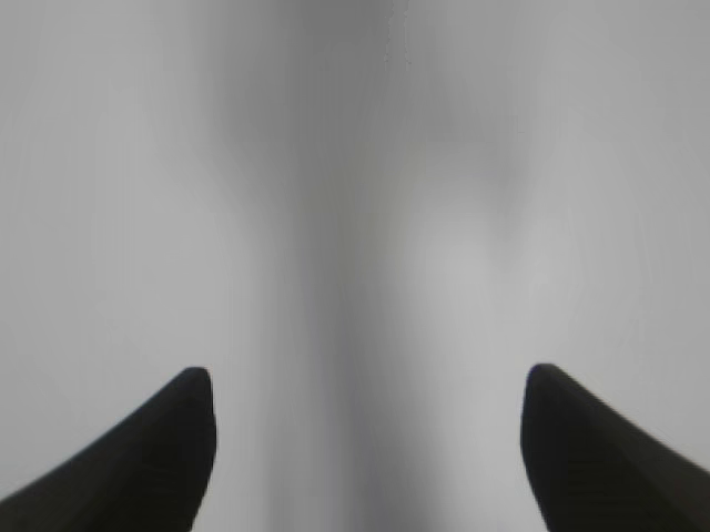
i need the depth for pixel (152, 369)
28.4 cm.
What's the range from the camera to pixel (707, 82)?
21.4 cm.
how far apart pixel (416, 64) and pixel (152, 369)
19.9 cm.
